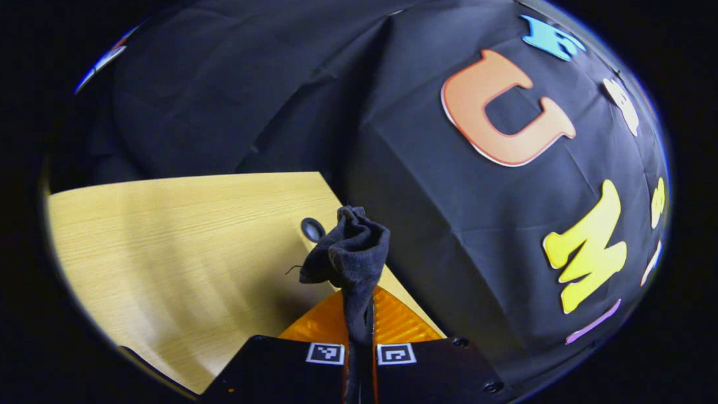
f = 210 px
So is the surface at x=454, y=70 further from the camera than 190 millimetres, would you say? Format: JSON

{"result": true}

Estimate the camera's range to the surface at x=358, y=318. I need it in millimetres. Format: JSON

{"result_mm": 91}

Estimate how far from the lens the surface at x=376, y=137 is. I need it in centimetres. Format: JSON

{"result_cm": 41.2}

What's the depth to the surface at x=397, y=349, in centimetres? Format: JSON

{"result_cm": 6.0}

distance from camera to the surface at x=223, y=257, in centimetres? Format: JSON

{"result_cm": 20.9}

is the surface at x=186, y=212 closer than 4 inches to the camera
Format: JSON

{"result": false}

